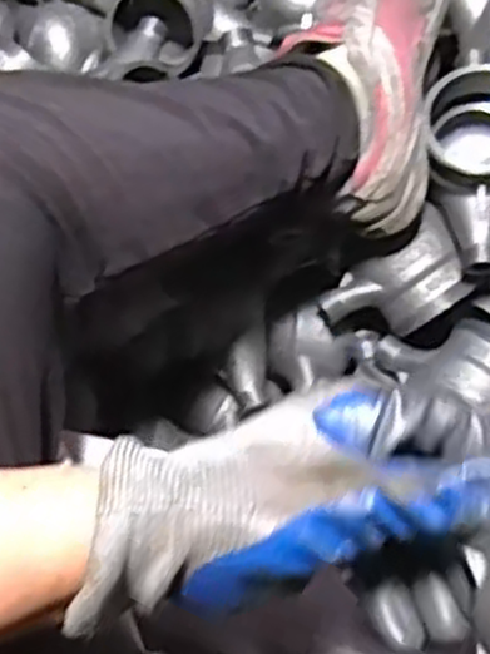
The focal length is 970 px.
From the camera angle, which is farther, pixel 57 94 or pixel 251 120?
pixel 251 120

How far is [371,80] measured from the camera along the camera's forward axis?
59.4 centimetres

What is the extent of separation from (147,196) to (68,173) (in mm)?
52

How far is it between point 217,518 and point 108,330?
0.309 m

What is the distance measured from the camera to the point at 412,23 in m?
0.622

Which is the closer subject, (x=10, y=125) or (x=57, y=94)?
(x=10, y=125)

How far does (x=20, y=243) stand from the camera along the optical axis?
369 mm

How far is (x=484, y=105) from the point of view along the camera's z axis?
0.699 meters

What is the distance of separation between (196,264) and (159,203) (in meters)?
0.152

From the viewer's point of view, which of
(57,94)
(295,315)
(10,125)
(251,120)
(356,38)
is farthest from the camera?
(295,315)

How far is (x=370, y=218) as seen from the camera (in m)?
0.641

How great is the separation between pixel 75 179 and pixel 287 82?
0.202 m

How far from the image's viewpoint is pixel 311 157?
561mm

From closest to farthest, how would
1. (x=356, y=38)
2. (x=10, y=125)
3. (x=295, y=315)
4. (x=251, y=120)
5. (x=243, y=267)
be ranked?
1. (x=10, y=125)
2. (x=251, y=120)
3. (x=356, y=38)
4. (x=243, y=267)
5. (x=295, y=315)

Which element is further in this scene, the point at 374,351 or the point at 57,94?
the point at 374,351

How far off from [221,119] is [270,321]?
266mm

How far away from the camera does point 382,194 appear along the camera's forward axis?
627 mm

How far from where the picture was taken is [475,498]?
0.308 meters

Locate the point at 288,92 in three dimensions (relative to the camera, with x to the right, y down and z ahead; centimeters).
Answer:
(2.4, -13.2, 55.7)

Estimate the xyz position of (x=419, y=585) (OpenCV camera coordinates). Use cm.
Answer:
(6.3, 9.4, 35.6)

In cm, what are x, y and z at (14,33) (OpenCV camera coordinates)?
(-18.6, -23.6, 78.1)

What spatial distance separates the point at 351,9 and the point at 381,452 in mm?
366

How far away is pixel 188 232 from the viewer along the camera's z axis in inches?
19.26
